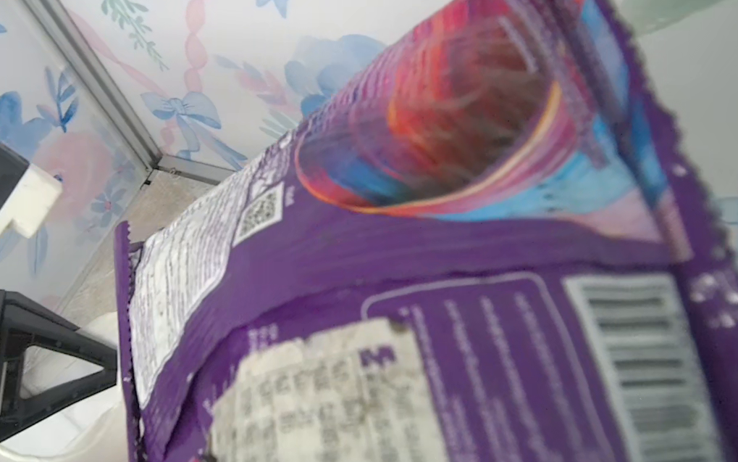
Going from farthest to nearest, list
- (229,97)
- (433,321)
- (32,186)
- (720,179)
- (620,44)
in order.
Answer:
(229,97) → (720,179) → (32,186) → (620,44) → (433,321)

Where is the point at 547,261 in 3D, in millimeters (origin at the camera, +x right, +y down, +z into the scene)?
(22, 4, 73)

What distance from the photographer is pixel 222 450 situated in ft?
0.227

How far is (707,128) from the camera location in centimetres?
40.4

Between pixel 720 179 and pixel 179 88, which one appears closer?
pixel 720 179

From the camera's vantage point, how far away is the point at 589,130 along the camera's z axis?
0.084m

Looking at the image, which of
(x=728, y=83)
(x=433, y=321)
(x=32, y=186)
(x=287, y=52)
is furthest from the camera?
(x=287, y=52)

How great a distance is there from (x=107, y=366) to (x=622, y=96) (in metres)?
0.274

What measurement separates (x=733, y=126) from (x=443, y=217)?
39.2cm

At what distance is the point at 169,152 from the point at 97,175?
11.9cm

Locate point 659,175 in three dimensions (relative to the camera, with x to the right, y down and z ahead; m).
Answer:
(0.038, -0.007, 0.080)

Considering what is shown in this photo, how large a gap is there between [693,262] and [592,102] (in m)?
0.026

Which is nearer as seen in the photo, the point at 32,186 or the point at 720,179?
the point at 32,186

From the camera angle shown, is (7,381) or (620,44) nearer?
(620,44)

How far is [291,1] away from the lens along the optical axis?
1.408 ft

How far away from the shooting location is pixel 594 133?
0.276 feet

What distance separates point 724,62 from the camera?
1.198 feet

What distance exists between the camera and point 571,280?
7.3 cm

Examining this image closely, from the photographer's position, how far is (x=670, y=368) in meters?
0.071

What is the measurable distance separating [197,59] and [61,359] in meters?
0.385

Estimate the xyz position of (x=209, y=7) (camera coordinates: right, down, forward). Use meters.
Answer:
(-0.162, -0.214, 0.466)

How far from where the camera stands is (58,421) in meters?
0.257

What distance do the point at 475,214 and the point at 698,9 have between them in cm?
33.8
